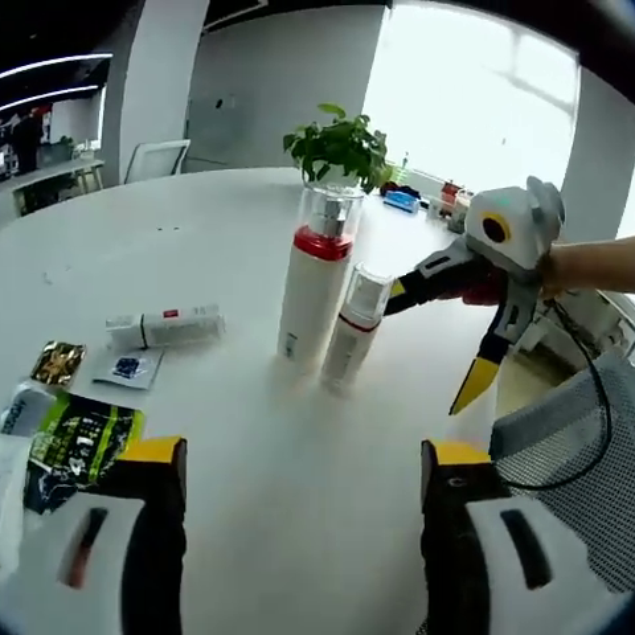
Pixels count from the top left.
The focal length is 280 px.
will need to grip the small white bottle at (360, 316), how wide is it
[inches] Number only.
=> 1.2
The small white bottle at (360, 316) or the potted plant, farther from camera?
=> potted plant
